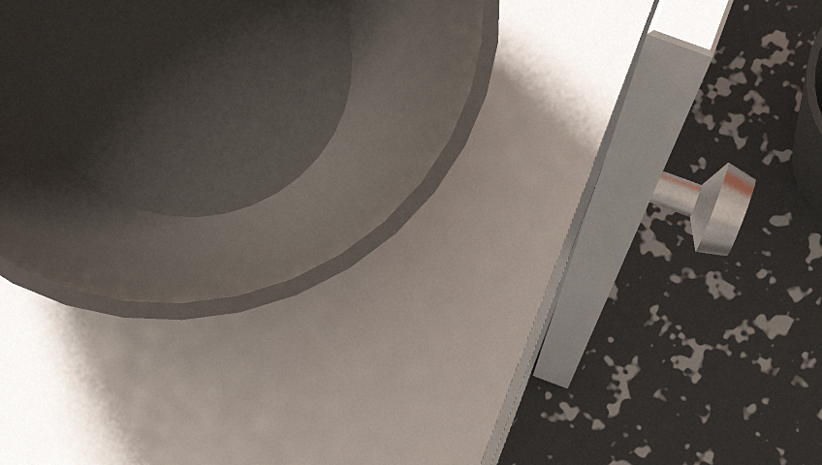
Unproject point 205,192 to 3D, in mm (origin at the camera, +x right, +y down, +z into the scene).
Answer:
(-40, -8, 399)

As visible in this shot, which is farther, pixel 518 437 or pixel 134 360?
pixel 518 437

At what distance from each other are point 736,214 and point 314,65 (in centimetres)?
21.4

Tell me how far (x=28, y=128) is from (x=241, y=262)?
0.05 m

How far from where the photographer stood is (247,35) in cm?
40.8

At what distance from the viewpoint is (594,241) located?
571 millimetres

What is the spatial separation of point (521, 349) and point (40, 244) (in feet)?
0.31

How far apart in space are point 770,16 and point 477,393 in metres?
0.46

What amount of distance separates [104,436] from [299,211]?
0.186 ft

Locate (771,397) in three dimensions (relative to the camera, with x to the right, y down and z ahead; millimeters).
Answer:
(136, 63, 776)

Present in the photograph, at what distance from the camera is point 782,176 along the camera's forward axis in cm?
79.8

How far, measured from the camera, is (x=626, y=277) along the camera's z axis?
78.8 cm

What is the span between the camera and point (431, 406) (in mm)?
393

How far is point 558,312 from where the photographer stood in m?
0.66

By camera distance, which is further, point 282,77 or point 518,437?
point 518,437

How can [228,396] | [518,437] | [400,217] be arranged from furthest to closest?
1. [518,437]
2. [228,396]
3. [400,217]

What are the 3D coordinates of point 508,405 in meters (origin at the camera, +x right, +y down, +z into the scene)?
(0.027, 0.049, 0.578)

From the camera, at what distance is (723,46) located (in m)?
0.81

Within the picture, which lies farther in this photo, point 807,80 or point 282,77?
point 807,80

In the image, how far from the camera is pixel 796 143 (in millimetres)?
773

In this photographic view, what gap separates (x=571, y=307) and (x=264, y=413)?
10.68 inches

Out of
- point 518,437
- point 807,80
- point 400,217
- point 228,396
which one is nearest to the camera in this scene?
point 400,217

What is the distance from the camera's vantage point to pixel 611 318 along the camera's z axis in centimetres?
78.4
